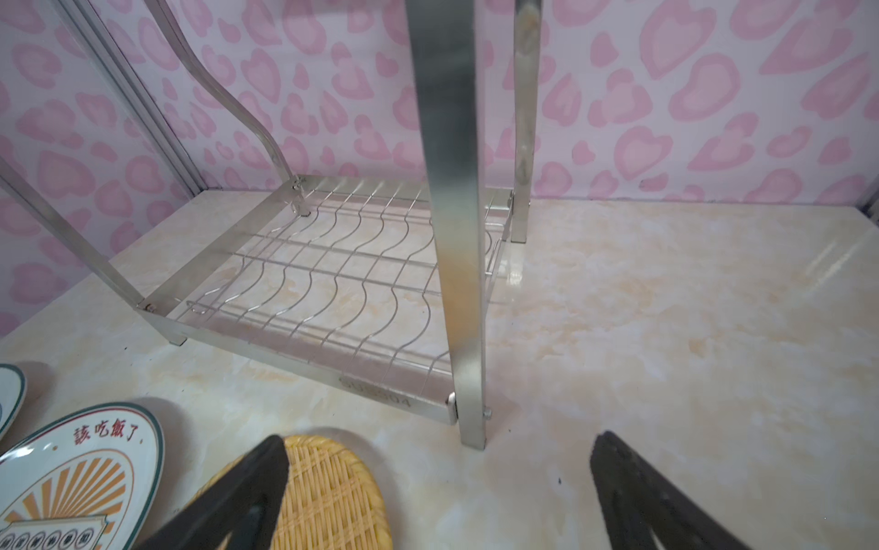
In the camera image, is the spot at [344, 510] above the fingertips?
No.

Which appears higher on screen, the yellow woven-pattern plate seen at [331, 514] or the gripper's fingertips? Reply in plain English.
In the frame, the gripper's fingertips appear higher than the yellow woven-pattern plate seen at [331, 514].

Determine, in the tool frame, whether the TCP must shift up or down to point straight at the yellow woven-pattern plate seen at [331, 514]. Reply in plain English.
To aim directly at the yellow woven-pattern plate seen at [331, 514], the end effector must shift, in its own frame, down.

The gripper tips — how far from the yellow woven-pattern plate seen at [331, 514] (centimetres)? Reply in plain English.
The yellow woven-pattern plate seen at [331, 514] lies roughly 19.8 cm from the fingertips.

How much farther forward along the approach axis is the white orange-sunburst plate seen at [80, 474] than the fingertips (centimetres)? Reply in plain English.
The along-axis distance from the fingertips to the white orange-sunburst plate seen at [80, 474] works out to 11.3 cm.

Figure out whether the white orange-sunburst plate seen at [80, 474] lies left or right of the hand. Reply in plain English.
Measured against the claw, the white orange-sunburst plate seen at [80, 474] lies left.

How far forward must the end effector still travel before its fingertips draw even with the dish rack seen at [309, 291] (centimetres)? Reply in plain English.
In the gripper's forward direction, the gap from the tips to the dish rack seen at [309, 291] measures 30.6 cm.

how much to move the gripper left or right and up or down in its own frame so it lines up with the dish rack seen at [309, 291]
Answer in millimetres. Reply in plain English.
The in-plane displacement from the gripper axis to the dish rack seen at [309, 291] amounts to 177 mm left and 118 mm down.

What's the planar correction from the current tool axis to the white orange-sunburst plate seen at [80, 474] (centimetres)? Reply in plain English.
Aligning the claw with the white orange-sunburst plate seen at [80, 474] in the tool frame takes 33.2 cm left and 19.3 cm down.

